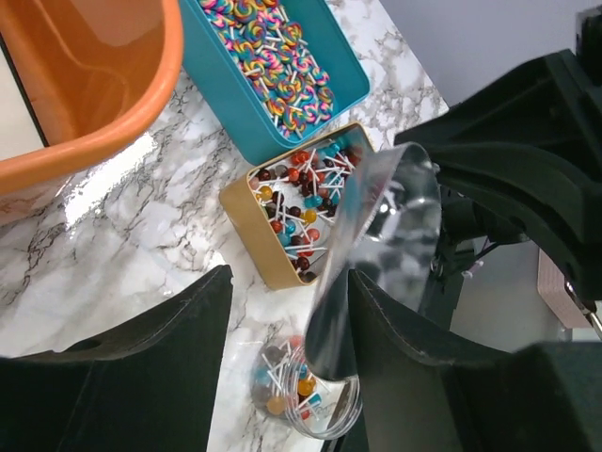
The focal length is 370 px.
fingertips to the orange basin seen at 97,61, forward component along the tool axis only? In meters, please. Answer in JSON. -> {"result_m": 0.13}
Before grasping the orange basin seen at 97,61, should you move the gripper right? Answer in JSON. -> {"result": false}
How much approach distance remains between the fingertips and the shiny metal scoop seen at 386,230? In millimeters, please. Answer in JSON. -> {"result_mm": 23}
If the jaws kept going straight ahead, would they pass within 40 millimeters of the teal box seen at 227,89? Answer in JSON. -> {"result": false}
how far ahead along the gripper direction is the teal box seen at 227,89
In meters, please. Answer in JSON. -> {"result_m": 0.23}
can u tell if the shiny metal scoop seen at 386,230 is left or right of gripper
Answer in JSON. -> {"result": "right"}
